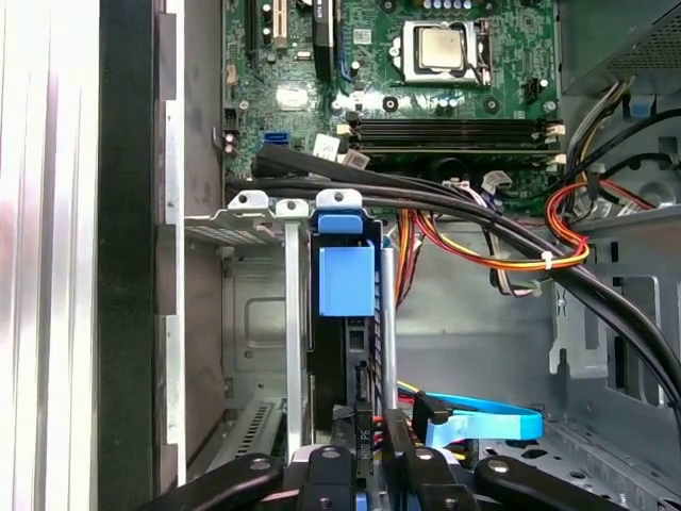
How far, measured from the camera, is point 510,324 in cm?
31.7

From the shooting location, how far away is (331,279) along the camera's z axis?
15.8 centimetres

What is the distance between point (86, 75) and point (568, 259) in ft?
1.17

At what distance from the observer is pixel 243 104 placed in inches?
11.73

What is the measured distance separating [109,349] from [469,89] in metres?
0.28

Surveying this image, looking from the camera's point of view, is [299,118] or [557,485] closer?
[557,485]

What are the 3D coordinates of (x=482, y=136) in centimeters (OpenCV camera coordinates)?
(10.1, -8.9, 29.9)

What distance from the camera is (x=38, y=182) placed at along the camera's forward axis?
312mm

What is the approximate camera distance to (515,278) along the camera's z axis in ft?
0.98

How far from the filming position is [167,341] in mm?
145

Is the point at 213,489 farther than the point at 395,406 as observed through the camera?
No

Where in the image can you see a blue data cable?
[479,421]

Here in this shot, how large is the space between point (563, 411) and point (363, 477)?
0.22 m

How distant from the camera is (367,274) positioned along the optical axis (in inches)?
6.26

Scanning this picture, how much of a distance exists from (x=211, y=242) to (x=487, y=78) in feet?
0.75

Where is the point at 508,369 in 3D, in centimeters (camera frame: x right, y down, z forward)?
(12.6, 8.2, 31.5)

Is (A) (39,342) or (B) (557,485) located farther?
(A) (39,342)

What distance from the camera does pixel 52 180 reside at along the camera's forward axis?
1.025 ft
